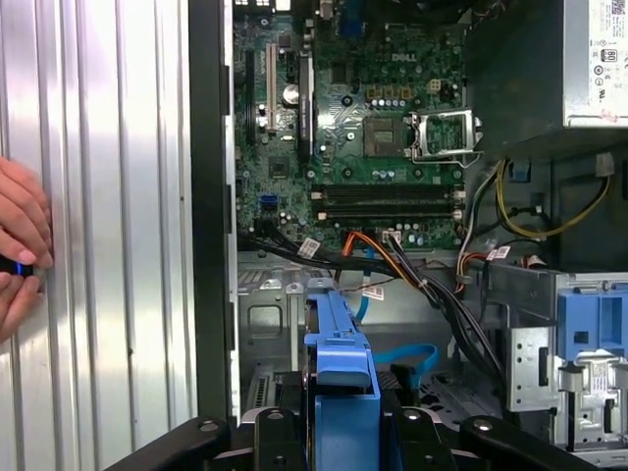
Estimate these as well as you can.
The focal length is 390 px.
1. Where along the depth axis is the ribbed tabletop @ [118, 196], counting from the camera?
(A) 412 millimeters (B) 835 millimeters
A
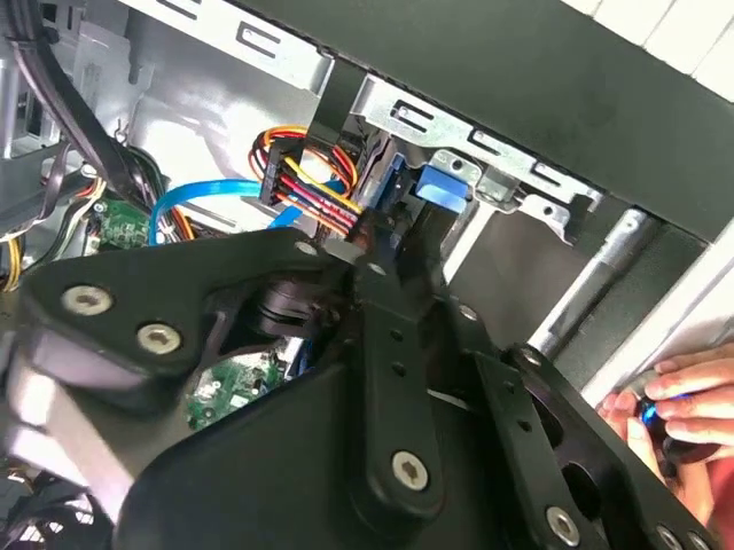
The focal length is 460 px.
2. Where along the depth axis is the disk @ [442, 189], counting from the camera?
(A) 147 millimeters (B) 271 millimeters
A
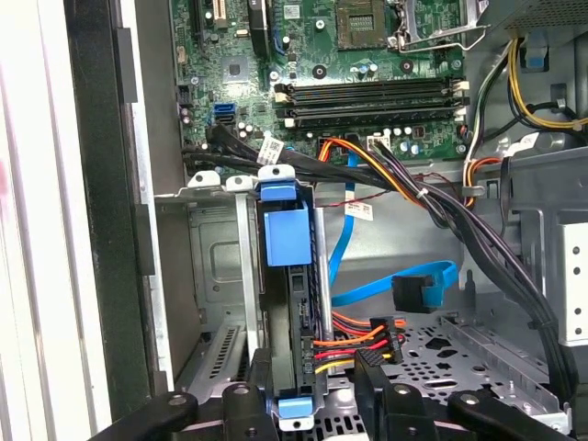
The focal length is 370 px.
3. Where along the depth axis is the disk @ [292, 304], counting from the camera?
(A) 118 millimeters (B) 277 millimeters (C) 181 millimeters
C
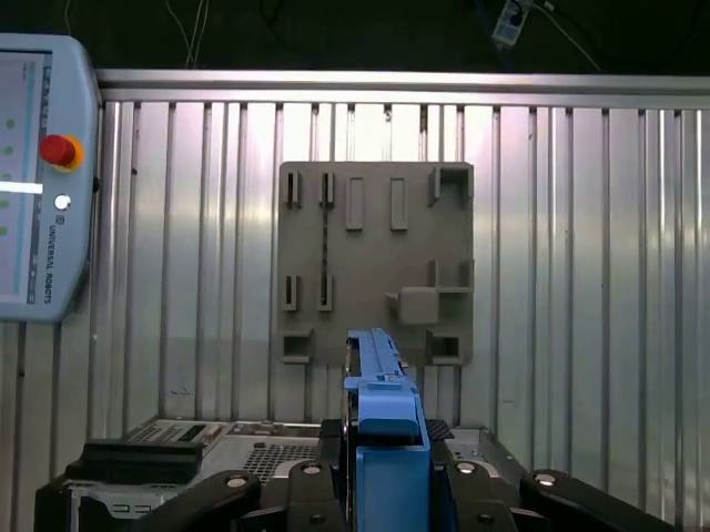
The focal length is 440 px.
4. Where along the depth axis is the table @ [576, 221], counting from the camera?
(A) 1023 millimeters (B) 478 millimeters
B
